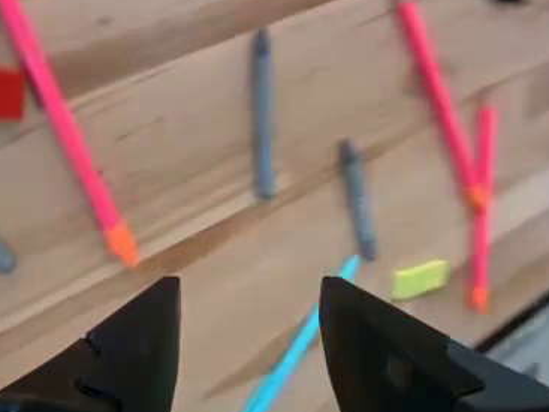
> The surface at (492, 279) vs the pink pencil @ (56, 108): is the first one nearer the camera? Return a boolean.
false
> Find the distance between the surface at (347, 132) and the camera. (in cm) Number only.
29.5
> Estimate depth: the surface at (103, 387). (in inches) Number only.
2.2
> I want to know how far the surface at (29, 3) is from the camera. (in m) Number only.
0.184
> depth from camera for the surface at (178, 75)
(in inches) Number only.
8.9
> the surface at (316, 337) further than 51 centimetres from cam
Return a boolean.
false
